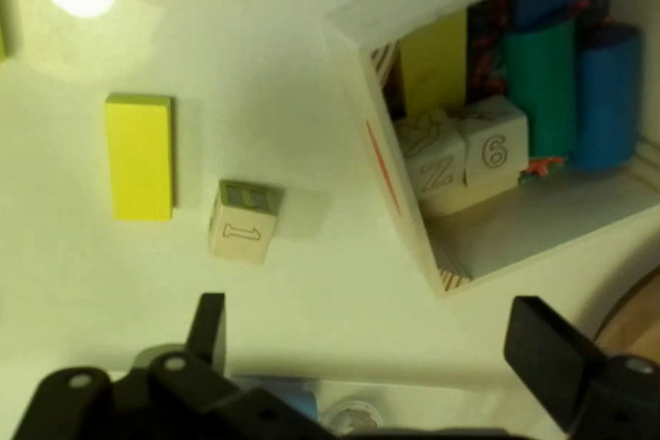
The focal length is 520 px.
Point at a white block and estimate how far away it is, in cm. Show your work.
Position in the image: (432, 145)
Edge pixels: (423, 113), (446, 189)
Size in the image = √((446 − 423)² + (189 − 113)²) = 79 px
Physical size ≈ 3.6 cm
Distance from the camera = focal length × physical size ÷ size in the image = 520 × 3.6 ÷ 79 = 23.7 cm
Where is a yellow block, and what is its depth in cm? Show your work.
Position in the image: (137, 115)
Edge pixels: (138, 95), (139, 218)
Size in the image = √((139 − 138)² + (218 − 95)²) = 123 px
Physical size ≈ 6.1 cm
Distance from the camera = focal length × physical size ÷ size in the image = 520 × 6.1 ÷ 123 = 25.8 cm
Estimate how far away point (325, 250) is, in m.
0.308
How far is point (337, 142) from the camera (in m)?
0.272
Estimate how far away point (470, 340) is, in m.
0.362
